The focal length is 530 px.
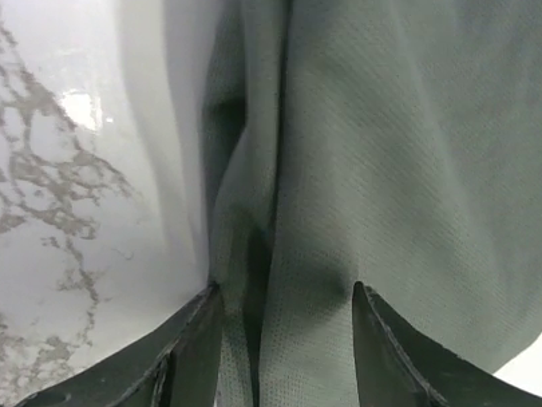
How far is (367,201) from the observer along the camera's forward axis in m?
0.151

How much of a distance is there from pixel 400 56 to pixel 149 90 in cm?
6.4

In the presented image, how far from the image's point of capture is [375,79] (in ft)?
0.437

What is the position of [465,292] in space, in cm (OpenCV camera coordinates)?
(7.5, 3.4, 19.8)

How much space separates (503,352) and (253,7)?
7.75 inches

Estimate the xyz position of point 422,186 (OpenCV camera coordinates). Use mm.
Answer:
(47, -5, 162)

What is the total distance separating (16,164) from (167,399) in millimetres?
60

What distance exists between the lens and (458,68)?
168 mm

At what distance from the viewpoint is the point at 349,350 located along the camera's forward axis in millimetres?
174

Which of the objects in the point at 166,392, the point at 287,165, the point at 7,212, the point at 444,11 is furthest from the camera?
the point at 444,11

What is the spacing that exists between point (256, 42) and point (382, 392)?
8.1cm

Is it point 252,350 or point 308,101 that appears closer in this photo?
point 308,101

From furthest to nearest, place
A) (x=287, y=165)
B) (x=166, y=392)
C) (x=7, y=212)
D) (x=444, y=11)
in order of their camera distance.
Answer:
(x=444, y=11)
(x=287, y=165)
(x=7, y=212)
(x=166, y=392)

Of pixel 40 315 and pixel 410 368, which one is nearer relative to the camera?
pixel 410 368

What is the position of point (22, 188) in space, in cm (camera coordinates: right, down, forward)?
(-5.3, -0.3, 11.2)

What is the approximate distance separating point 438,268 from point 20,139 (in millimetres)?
138

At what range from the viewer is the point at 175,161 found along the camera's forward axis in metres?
0.132

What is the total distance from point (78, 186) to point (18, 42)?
0.105ft

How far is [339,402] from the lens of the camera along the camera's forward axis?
0.181 m

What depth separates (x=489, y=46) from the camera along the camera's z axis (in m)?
0.173

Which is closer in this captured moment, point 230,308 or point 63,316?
point 63,316

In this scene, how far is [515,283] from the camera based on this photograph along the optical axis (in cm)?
22.3

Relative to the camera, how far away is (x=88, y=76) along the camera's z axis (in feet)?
0.373
